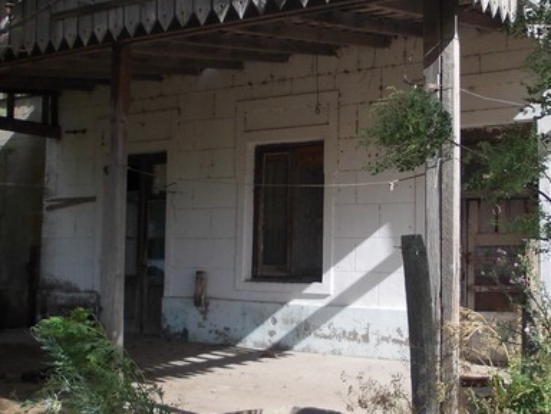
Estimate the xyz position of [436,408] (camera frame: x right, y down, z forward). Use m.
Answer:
(0.65, 0.81, 3.06)

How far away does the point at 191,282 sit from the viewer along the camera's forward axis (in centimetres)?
994

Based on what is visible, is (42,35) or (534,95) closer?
(534,95)

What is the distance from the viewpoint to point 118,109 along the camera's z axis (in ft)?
21.6

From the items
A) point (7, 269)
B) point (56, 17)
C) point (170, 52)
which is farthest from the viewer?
point (7, 269)

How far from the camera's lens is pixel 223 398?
6578 millimetres

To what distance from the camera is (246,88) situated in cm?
955

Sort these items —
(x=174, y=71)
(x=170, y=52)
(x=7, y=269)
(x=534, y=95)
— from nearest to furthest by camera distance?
(x=534, y=95)
(x=170, y=52)
(x=174, y=71)
(x=7, y=269)

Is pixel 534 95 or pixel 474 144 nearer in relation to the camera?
pixel 534 95

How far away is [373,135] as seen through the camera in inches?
165

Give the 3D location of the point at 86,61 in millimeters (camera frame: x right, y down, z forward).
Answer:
(-2029, -1577, 8486)

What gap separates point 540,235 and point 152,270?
802cm

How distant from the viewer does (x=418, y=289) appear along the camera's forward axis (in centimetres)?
313

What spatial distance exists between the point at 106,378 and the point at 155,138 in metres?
7.07

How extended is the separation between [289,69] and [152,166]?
2689 mm

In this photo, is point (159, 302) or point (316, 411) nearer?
point (316, 411)

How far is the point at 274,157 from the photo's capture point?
9.46m

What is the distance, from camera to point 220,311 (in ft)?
31.3

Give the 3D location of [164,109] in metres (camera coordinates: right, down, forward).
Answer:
(-1.48, -1.30, 10.43)

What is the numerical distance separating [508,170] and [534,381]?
1012 mm

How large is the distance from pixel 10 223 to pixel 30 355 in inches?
156

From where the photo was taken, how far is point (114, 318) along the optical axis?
246 inches

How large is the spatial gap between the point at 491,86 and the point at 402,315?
252 cm
